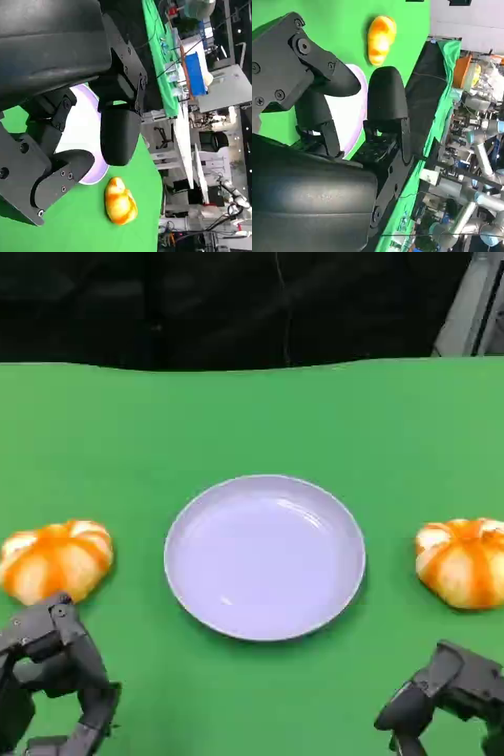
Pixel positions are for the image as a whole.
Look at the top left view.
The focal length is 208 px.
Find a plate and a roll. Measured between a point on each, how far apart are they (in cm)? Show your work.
Plate: at (84, 131), depth ~ 42.1 cm
Roll: at (121, 201), depth ~ 44.1 cm
Difference in the image plane ~ 16.9 cm
Depth difference = 44.1 - 42.1 = 2.0 cm
Total distance = sqrt(difference in the image plane**2 + depth difference**2) = sqrt(16.9**2 + 2.0**2) = 17.0 cm
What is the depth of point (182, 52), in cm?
118.1
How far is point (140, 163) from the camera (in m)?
0.687
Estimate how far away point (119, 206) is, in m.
0.436
